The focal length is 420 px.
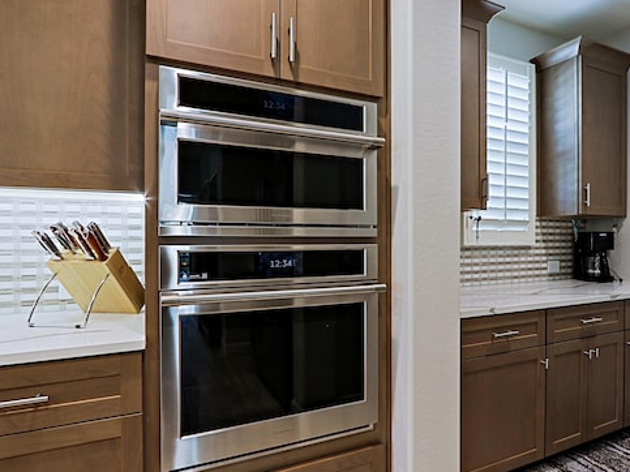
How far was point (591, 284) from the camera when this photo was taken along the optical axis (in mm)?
2728

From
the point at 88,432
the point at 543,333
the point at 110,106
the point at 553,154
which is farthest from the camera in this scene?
the point at 553,154

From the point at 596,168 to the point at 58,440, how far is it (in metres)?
3.22

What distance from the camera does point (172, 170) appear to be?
1.35 m

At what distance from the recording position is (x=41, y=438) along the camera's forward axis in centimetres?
124

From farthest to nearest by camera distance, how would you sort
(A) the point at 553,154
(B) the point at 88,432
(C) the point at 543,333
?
(A) the point at 553,154, (C) the point at 543,333, (B) the point at 88,432

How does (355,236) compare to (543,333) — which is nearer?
(355,236)

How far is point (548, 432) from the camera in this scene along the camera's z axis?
81.7 inches

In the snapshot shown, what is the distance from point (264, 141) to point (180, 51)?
1.23 feet

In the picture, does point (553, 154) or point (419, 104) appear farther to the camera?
point (553, 154)

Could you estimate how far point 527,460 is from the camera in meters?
2.03

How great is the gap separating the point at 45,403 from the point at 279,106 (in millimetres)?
1158

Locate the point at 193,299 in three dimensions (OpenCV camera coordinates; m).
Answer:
(-0.38, 0.20, 1.36)

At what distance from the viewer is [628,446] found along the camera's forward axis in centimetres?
230

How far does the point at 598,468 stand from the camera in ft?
6.87

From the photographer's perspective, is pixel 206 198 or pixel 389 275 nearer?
pixel 206 198

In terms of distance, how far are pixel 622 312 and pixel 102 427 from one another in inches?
106

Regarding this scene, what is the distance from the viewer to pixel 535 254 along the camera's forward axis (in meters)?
2.94

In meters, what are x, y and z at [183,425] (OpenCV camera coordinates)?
(-0.42, 0.61, 1.37)

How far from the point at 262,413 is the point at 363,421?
1.36 ft

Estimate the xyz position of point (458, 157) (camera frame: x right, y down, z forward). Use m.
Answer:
(0.60, -0.33, 1.70)

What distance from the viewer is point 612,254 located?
3.03 m

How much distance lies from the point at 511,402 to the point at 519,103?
6.55 feet
